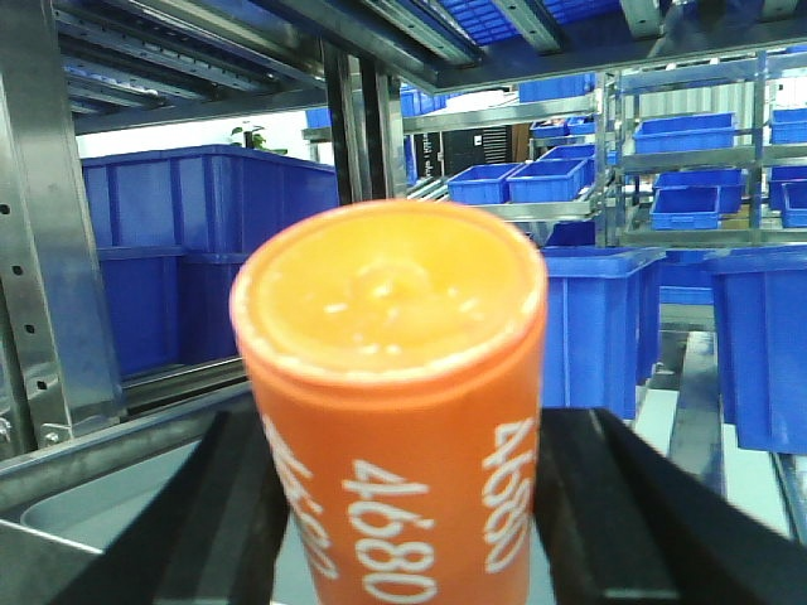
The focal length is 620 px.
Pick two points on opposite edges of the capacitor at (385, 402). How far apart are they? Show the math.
Actual span ≈ 3.9 cm
Edges: (256, 402), (539, 402)
Apparent span = 539 - 256 = 283 px
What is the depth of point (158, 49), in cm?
87.5
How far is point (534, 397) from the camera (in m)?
0.086
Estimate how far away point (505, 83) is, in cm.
101.4
